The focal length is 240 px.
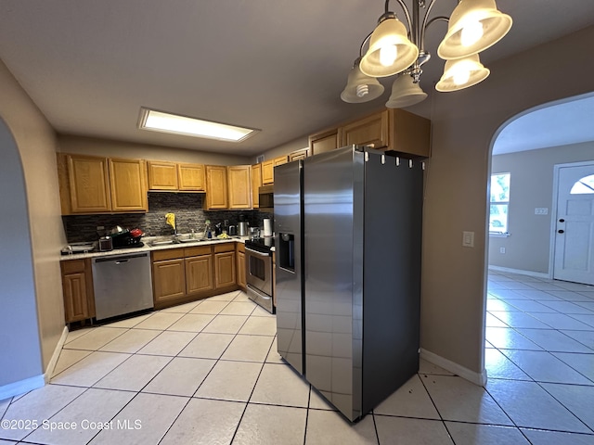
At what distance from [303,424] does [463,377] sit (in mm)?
1385

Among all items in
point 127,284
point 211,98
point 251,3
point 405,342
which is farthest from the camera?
point 127,284

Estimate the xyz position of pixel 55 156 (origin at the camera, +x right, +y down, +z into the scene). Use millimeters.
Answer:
(-2894, -794, 2889)

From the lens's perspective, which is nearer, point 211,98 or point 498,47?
point 498,47

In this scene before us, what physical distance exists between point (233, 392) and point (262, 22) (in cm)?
250

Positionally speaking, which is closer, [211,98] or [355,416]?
[355,416]

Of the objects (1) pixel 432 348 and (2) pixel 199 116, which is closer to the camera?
(1) pixel 432 348

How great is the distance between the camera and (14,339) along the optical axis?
1.86 meters

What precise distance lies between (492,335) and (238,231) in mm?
3920

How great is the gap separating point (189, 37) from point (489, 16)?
1.52m

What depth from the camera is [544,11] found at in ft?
4.29

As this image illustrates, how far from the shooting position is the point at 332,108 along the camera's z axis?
2561 millimetres

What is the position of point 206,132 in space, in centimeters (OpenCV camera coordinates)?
(-127, -127, 339)

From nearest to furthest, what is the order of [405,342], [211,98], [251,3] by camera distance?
1. [251,3]
2. [405,342]
3. [211,98]

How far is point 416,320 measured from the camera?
2.02m

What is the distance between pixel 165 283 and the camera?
341 cm

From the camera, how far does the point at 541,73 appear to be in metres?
1.59

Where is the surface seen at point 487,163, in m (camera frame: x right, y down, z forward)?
(1.44, -0.45, 1.83)

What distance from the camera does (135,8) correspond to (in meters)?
1.24

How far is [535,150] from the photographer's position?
4.58 metres

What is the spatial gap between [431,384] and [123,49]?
10.7 feet

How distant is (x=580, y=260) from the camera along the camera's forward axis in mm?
4160

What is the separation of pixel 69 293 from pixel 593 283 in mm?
7728
